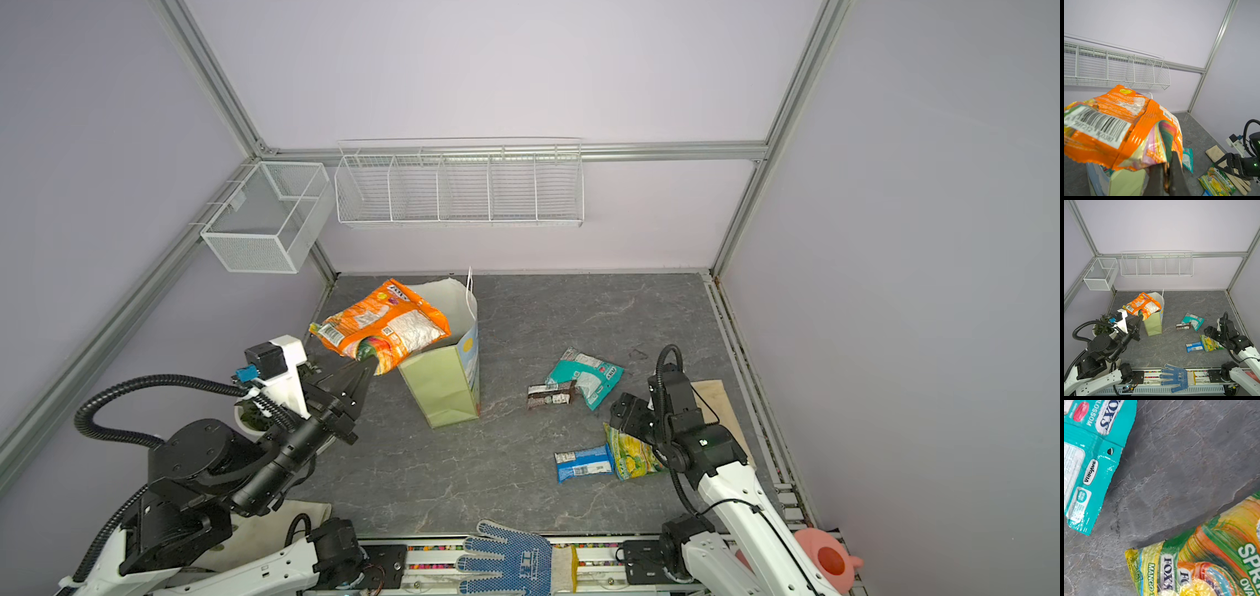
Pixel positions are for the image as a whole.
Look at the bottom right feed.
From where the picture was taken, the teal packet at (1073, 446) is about 186 mm away.
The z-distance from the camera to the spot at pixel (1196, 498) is 212 mm.
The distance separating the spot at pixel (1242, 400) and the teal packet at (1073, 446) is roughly 145 mm.
